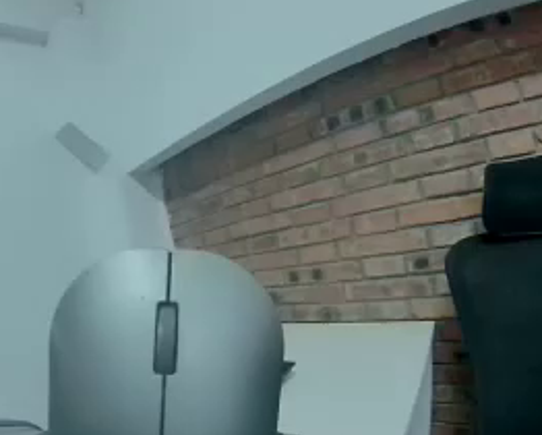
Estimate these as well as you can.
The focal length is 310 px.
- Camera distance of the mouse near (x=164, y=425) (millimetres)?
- I'd say 58 mm.
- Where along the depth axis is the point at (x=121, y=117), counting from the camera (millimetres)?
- 1169 mm.
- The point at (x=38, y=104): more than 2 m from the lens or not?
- nope
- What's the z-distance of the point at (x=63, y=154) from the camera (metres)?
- Maybe 1.016 m.
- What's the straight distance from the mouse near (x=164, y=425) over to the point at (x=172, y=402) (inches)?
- Roughly 0.2 in.
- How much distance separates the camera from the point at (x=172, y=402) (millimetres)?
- It's 61 mm away.
